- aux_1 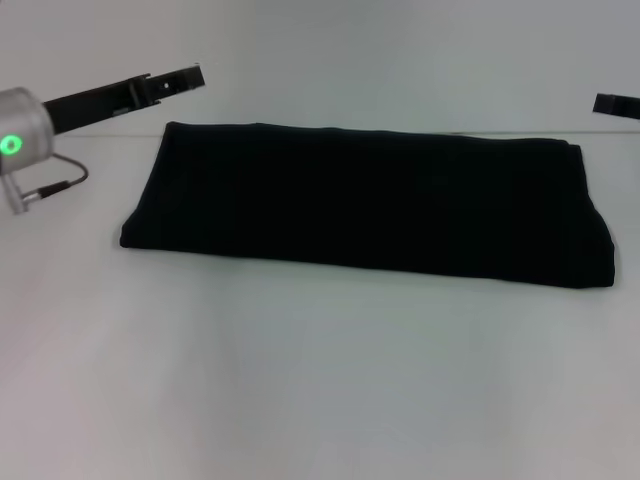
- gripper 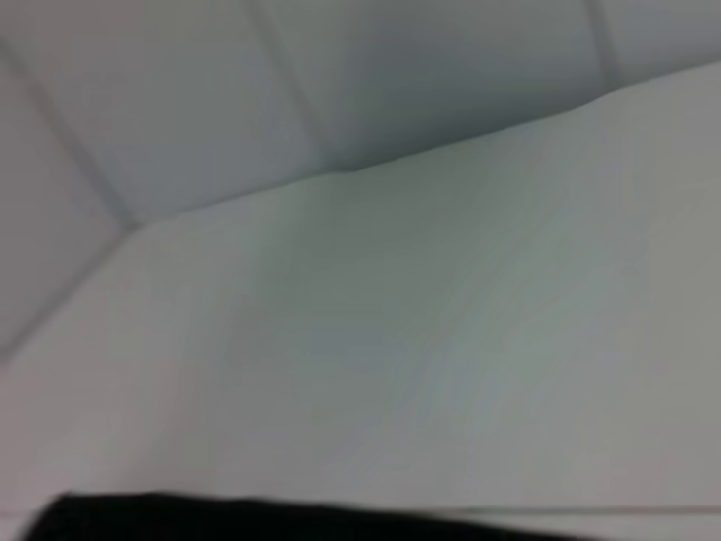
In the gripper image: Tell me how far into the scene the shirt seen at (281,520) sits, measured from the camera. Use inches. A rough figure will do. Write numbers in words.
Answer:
eighteen inches
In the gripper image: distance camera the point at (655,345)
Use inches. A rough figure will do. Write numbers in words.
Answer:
eighteen inches
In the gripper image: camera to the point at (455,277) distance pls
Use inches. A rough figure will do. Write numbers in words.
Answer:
twenty-four inches
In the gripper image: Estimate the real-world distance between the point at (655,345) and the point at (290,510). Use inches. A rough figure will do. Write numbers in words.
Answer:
ten inches
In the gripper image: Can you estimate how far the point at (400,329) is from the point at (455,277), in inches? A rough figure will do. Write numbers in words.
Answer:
three inches
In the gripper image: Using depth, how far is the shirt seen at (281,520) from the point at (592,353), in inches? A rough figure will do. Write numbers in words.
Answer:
nine inches
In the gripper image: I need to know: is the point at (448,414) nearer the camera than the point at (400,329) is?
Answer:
yes
